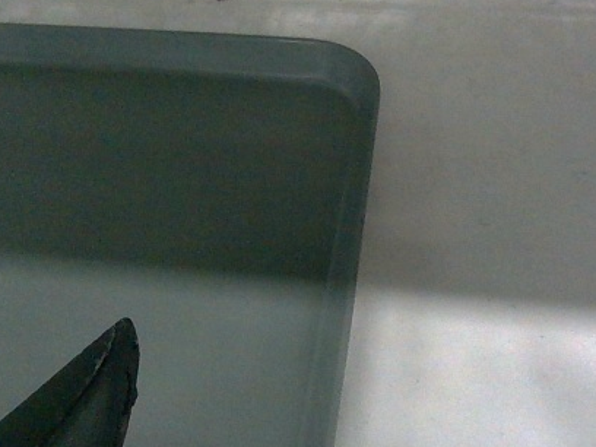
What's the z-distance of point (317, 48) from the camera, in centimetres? Somewhere near 26.5 centimetres.
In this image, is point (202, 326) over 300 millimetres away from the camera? No.
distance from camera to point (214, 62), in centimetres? Roughly 27.9 centimetres from the viewpoint.
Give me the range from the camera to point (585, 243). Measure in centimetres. About 20.7 centimetres from the camera.
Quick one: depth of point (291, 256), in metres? Around 0.205 metres.
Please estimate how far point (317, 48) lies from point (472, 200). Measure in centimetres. Just about 10.1 centimetres.
